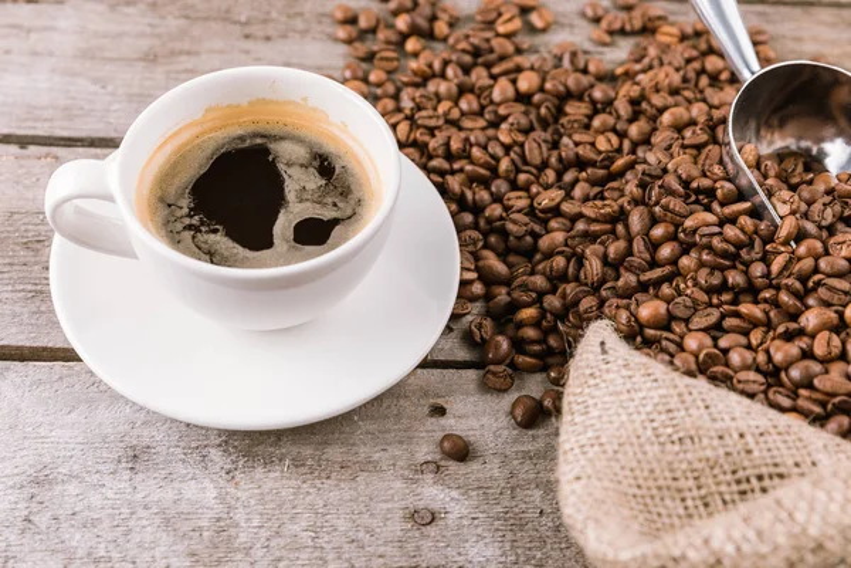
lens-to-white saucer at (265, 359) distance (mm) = 453
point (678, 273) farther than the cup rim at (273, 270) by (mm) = 83
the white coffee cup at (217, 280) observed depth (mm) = 410
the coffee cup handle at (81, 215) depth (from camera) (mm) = 431
